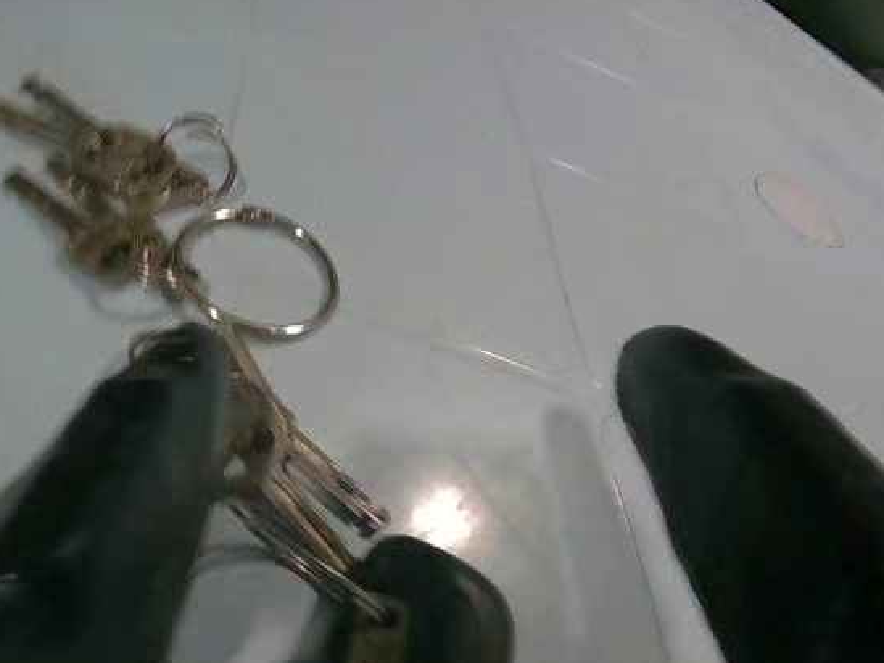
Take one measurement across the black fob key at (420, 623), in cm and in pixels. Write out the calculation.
Physical span ~ 2.9 cm
Edges: (338, 623), (512, 623)
Apparent span = 512 - 338 = 174 px
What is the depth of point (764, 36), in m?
0.528
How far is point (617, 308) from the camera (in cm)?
19.8
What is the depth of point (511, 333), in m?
0.171
